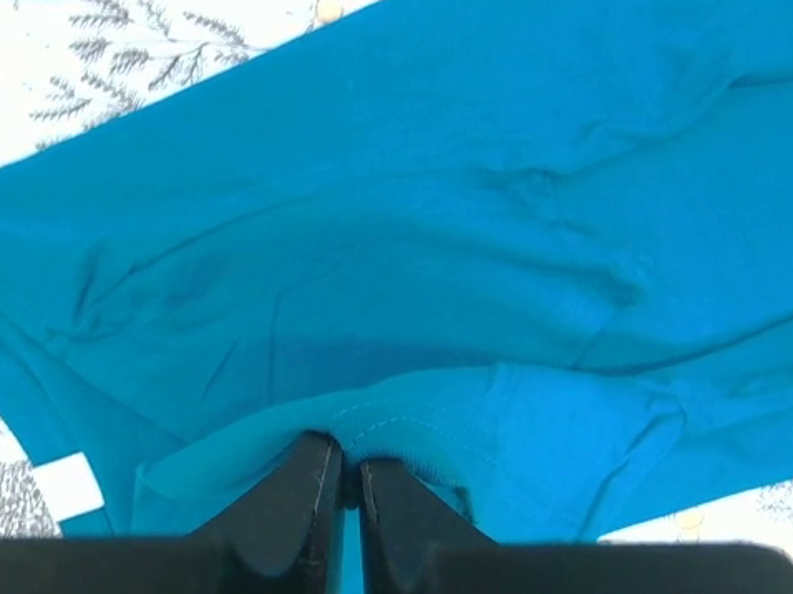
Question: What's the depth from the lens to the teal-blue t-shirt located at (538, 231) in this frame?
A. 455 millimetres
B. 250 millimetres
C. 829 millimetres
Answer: B.

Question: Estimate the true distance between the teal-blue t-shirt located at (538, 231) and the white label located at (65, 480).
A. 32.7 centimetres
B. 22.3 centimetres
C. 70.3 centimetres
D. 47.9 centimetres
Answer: B.

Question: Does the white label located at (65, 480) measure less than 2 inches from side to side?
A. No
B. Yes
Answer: B.

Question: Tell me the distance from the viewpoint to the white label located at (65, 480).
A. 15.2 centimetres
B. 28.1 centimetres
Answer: B.

